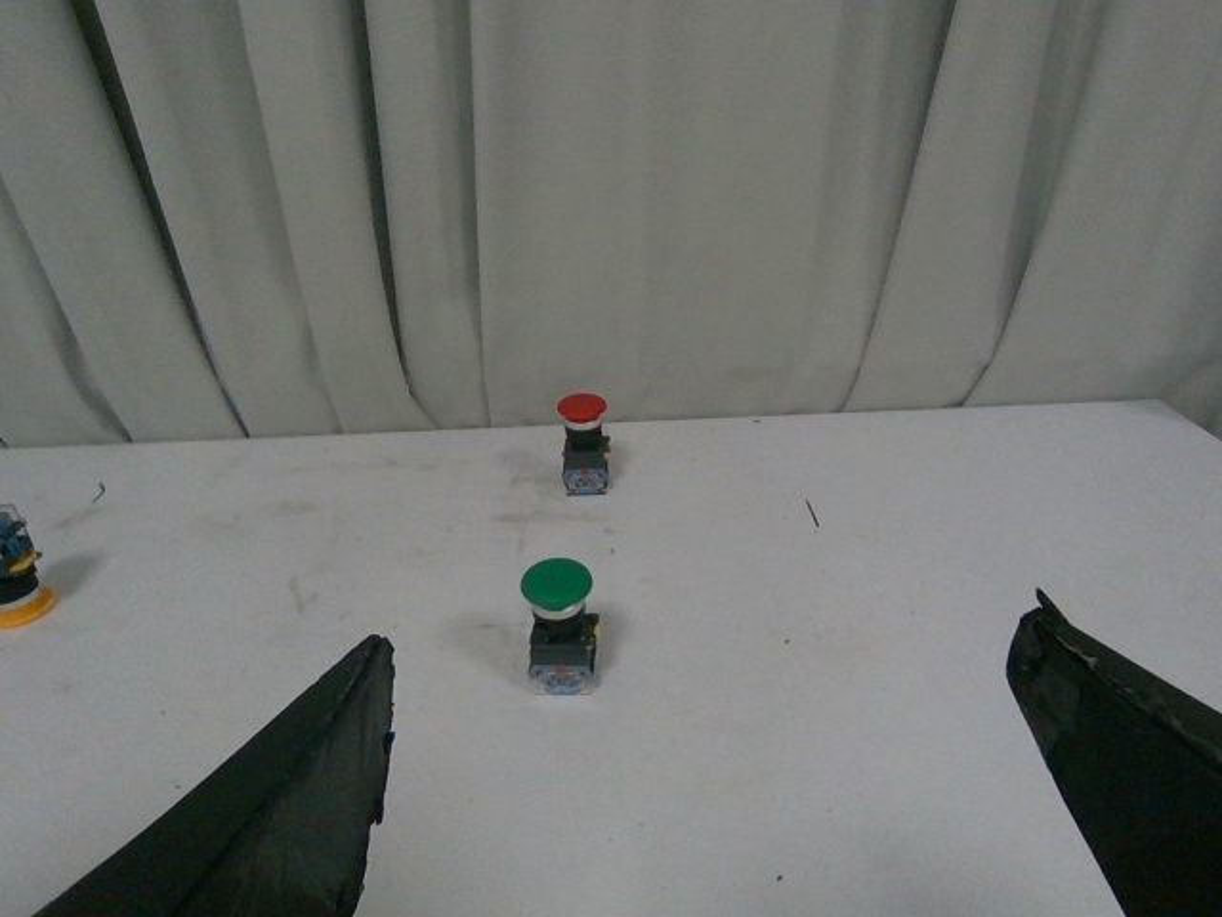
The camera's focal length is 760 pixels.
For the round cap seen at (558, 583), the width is 36 millimeters.
